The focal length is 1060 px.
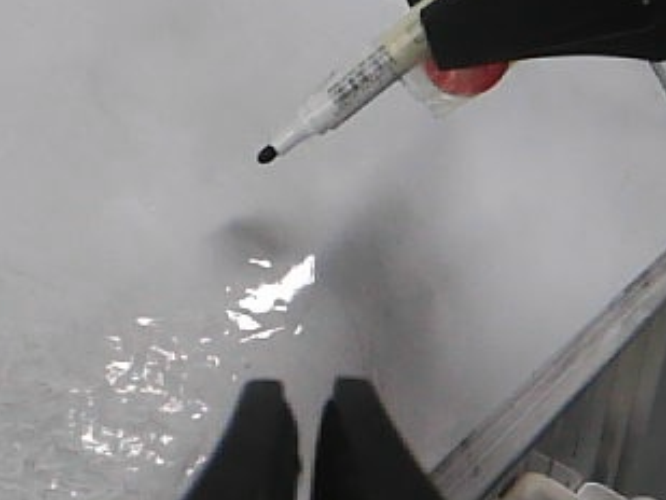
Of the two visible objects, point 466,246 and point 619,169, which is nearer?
point 466,246

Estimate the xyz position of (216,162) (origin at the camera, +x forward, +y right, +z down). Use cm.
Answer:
(38.0, -4.2, -3.1)

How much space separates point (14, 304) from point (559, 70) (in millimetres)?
355

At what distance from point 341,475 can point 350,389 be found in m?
0.02

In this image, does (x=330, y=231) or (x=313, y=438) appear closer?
(x=313, y=438)

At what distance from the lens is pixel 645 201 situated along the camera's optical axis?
59.1 centimetres

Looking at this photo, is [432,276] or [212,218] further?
[432,276]

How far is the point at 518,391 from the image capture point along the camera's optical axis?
0.46 metres

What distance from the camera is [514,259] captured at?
0.49 metres

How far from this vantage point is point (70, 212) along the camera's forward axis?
1.092ft

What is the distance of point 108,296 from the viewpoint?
334mm

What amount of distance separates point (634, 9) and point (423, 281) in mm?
159

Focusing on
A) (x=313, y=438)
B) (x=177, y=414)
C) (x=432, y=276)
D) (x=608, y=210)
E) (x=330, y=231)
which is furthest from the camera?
(x=608, y=210)

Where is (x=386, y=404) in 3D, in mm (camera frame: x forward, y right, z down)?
(403, 20, 57)

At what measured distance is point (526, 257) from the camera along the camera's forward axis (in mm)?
496

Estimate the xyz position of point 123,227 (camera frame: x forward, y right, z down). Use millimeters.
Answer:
(345, -68, -7)

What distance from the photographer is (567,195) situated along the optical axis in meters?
0.54

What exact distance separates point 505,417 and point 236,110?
16.9 cm

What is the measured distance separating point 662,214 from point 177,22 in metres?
0.33

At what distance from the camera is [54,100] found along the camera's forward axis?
1.119 ft

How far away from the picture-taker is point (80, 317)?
1.067 feet

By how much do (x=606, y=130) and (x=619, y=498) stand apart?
0.27 meters

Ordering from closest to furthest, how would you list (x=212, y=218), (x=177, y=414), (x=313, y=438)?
(x=313, y=438) < (x=177, y=414) < (x=212, y=218)
